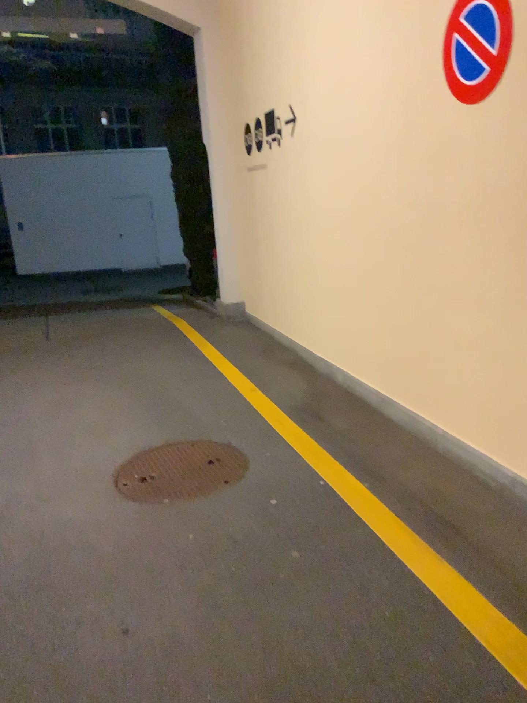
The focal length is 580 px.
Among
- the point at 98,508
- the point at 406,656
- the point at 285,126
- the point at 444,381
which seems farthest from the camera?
the point at 285,126

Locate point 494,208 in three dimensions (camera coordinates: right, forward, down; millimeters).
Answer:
(1024, 2561, -597)

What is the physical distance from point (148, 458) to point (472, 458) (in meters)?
1.83

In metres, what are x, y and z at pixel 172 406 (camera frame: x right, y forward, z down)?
(-0.66, 4.27, 0.46)

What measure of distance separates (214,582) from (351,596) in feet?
1.76

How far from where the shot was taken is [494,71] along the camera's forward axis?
2.44 meters

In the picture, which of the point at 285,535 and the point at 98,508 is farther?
the point at 98,508

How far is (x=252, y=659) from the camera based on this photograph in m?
1.88

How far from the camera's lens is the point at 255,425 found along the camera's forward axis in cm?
384

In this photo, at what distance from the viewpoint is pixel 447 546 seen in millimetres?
2393

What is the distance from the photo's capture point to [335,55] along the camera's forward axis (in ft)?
12.7

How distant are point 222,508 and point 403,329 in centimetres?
153

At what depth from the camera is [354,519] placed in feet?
8.68

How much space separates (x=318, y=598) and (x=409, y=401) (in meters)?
1.72

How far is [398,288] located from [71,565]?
7.63ft

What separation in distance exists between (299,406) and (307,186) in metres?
1.80

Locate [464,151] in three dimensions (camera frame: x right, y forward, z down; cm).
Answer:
(94, 270, -90)

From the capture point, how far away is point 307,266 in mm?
4895

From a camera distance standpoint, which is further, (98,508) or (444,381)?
(444,381)

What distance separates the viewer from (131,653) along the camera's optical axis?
1.95 metres

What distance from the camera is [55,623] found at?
2121 millimetres

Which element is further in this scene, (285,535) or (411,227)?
(411,227)

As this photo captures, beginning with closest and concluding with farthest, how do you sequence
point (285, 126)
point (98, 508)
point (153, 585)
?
point (153, 585)
point (98, 508)
point (285, 126)
